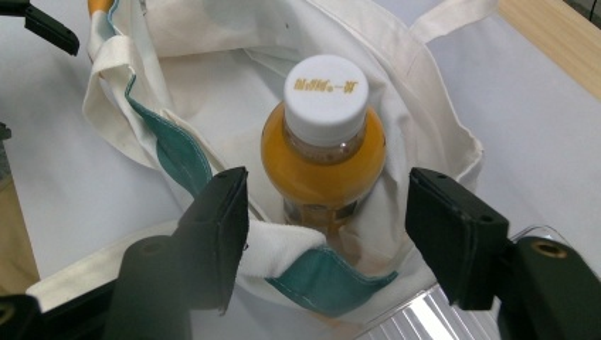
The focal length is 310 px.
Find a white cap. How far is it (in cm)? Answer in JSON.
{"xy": [326, 95], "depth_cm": 10.4}
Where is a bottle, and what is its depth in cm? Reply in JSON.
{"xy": [322, 162], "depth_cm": 12.6}
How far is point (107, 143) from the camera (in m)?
0.293
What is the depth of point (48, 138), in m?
0.299
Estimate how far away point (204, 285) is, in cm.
6.9
